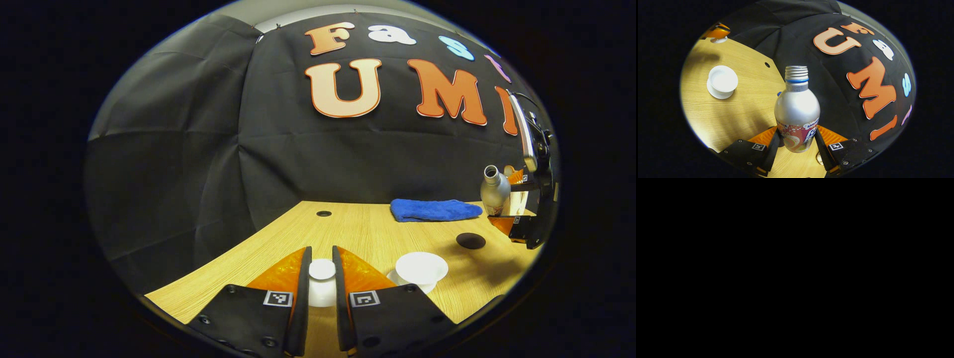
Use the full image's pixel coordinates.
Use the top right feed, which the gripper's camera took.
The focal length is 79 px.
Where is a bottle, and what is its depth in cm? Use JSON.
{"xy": [797, 108], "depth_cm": 8.2}
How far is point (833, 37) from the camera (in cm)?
36.9
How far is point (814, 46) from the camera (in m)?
0.424
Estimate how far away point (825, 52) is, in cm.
39.6
